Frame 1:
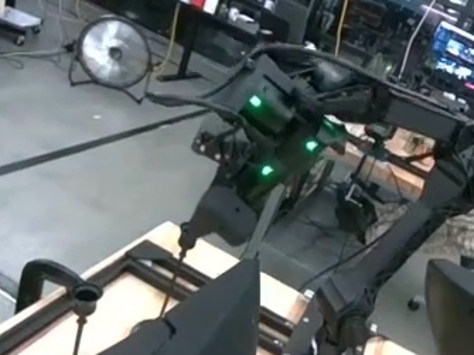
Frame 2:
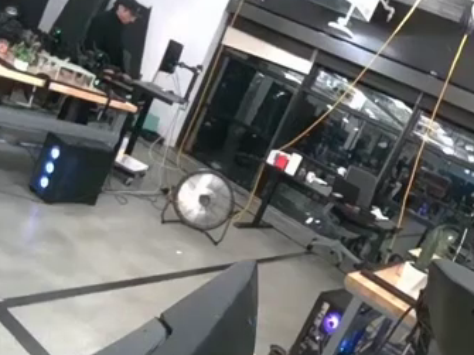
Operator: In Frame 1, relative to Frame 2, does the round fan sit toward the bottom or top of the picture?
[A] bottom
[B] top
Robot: [B] top
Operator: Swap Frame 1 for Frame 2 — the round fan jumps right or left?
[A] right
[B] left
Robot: [A] right
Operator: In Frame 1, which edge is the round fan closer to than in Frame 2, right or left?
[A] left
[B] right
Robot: [A] left
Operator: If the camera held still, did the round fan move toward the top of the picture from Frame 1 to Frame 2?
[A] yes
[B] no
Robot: [B] no
